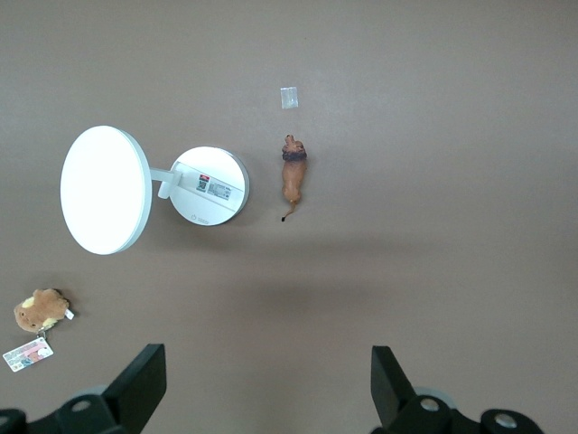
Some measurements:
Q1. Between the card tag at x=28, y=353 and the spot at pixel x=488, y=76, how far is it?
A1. roughly 0.879 m

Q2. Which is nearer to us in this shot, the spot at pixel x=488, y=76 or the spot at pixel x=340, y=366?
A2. the spot at pixel x=488, y=76

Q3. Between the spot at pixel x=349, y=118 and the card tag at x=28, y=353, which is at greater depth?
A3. the card tag at x=28, y=353

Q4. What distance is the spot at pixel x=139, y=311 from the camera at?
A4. roughly 0.593 m

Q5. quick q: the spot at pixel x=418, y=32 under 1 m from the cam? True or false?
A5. true

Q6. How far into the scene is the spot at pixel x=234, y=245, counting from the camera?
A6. roughly 0.564 m

